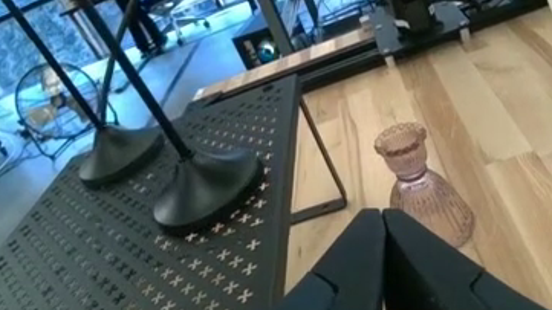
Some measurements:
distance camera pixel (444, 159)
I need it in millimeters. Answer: Its depth is about 476 mm.
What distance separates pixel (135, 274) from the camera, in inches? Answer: Pixel (135, 274) sits about 10.9 in away.
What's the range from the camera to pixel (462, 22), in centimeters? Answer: The depth is 67.3 cm.
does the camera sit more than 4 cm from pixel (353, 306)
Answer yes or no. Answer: Yes
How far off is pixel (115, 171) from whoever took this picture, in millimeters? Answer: 392 mm or so.
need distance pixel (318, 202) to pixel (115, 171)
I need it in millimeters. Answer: Around 207 mm, point to point.
